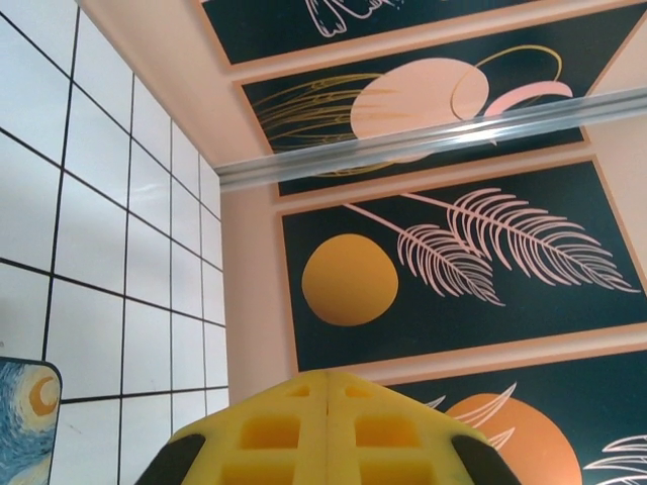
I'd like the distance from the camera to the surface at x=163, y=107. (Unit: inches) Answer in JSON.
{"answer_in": 23.6}
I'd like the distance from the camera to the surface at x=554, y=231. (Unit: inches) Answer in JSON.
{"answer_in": 28.7}
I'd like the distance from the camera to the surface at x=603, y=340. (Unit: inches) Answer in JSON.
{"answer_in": 26.1}
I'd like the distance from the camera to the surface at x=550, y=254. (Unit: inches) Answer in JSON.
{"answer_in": 28.3}
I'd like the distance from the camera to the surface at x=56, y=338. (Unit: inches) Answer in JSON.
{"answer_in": 12.6}
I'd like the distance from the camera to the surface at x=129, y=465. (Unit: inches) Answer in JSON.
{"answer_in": 15.1}
